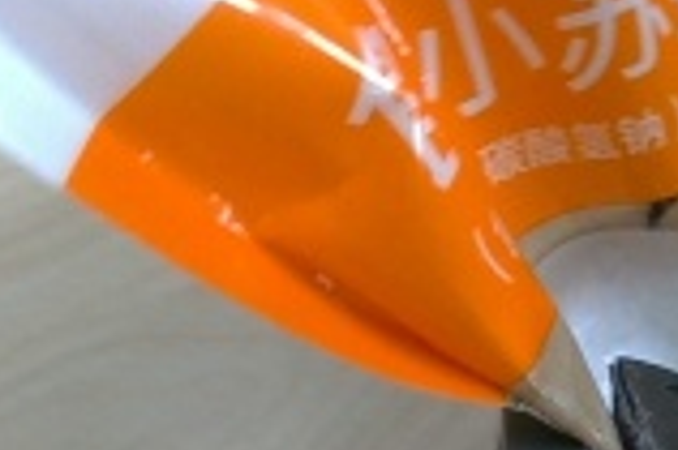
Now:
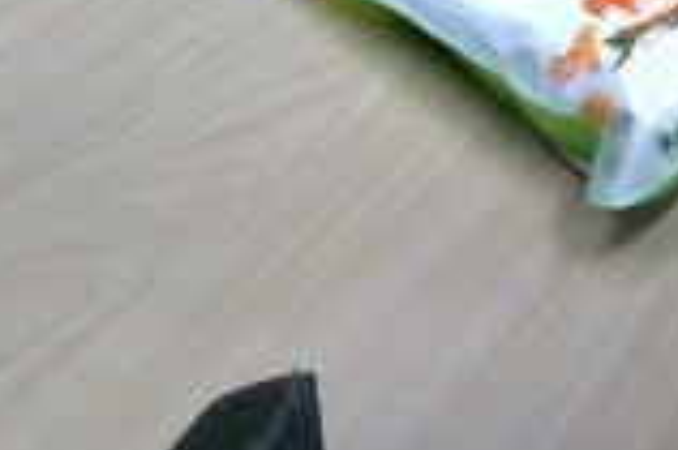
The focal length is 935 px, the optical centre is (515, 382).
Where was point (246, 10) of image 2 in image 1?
hidden
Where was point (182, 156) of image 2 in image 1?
[181, 303]
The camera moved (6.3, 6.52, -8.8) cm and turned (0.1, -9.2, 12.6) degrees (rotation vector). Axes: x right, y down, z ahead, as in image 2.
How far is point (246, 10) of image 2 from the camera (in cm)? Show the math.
In image 1: hidden, so can't triangulate
Depth by eye ≈ 34.5 cm
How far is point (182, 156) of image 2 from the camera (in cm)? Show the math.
In image 1: (181, 303)
Lens distortion: small
With the camera's turn undone = (181, 303) rotated by (-0.1, 9.2, -12.6) degrees = (333, 364)
Shift in y = 364 - 156 = 208 px
Pixels from centre = 364 - 382 = -18 px
Depth = (focal length · move down - pixels from centre · move ahead) / shift = (935 · 6.52 - (-18) · (-8.8)) / 208 = (6096.2 - 158.4) / 208 = 5937.8 / 208 = 28.5 cm
